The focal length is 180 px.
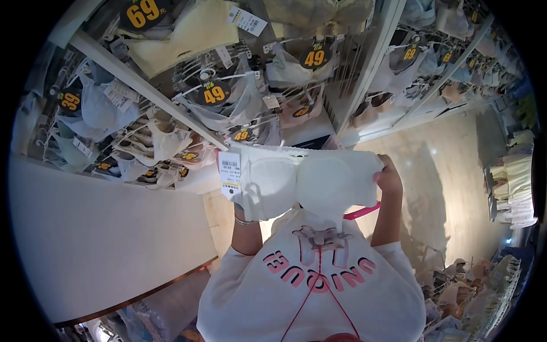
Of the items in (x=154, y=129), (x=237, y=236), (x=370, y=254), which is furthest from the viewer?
(x=154, y=129)

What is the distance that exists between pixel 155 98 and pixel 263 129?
1.795 ft

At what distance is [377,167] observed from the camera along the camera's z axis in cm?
29.9

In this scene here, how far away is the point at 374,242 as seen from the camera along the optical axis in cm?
39.4

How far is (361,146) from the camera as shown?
144.5 centimetres

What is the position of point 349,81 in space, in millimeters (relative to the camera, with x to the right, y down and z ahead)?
(343, -451, 688)

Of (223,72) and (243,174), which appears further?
(223,72)

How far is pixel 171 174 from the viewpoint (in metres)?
0.895

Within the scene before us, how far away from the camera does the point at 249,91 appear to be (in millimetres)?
475

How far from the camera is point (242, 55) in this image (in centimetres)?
43.6

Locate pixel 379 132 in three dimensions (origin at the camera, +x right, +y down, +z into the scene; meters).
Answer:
(0.928, -0.402, 1.352)

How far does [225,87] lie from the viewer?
1.416ft

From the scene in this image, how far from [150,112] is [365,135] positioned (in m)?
1.508

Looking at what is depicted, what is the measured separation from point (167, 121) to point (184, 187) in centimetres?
82.9

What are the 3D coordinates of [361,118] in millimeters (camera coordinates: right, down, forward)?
(460, -317, 838)

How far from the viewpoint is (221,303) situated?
19.9 cm

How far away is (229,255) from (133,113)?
1.486 ft

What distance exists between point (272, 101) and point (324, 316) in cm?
61.0

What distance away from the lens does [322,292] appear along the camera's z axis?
21.4 cm

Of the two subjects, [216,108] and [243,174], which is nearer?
[243,174]

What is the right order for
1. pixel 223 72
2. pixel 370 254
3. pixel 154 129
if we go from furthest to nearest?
pixel 223 72, pixel 154 129, pixel 370 254

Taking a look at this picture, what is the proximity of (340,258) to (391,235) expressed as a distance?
0.188 metres

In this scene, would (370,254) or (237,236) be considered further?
(237,236)
